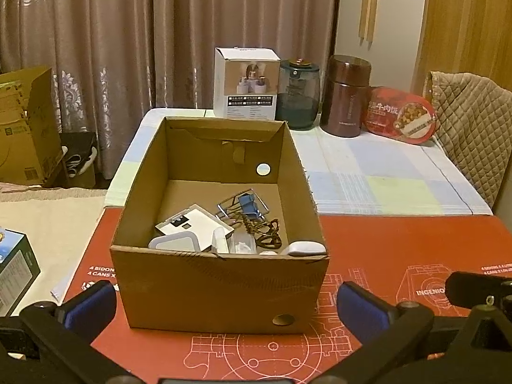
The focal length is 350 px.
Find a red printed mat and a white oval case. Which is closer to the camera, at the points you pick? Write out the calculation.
Red printed mat: at (401, 244), depth: about 53.7 cm
White oval case: at (302, 248), depth: about 32.7 cm
Comparison: 32.7 < 53.7
Closer to the camera: white oval case
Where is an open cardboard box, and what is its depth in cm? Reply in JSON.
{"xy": [222, 291], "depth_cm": 34.8}
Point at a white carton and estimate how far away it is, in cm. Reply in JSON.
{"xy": [247, 83], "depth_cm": 78.7}
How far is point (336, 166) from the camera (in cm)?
73.4
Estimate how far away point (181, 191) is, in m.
0.634
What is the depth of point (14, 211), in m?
1.004
